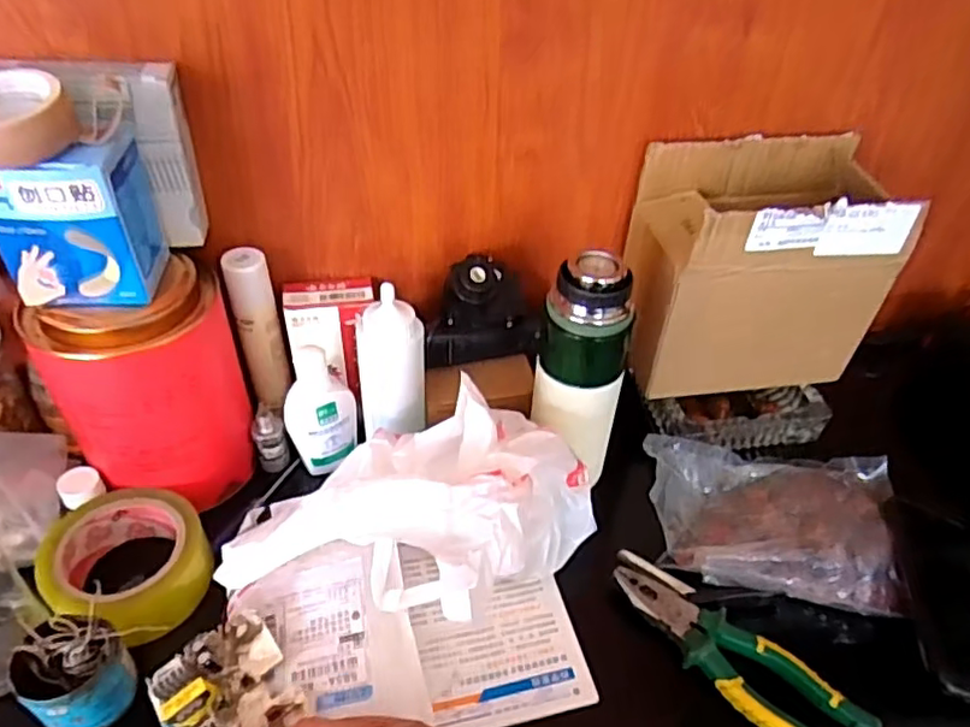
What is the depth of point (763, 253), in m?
0.56
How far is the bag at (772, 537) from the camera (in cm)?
56.6
